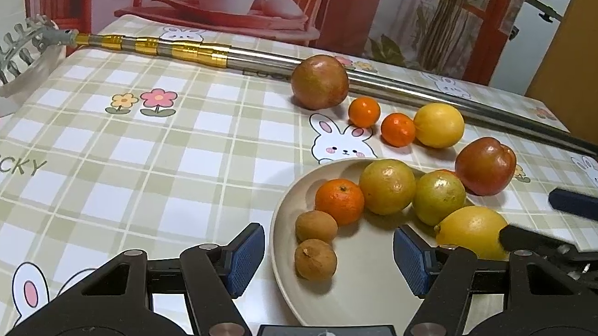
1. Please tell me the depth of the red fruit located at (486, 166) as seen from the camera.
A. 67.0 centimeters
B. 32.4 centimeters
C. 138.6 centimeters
B.
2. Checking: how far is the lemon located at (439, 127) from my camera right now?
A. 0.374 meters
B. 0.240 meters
A.
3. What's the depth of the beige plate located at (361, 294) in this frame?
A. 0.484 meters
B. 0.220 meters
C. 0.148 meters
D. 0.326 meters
B.
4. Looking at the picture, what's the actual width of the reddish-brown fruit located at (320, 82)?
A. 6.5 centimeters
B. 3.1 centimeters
A.
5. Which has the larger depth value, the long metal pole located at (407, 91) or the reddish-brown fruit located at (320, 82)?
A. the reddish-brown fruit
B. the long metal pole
B.
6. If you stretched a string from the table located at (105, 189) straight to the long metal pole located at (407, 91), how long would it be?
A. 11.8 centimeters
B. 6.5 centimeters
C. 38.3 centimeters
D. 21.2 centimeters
C.
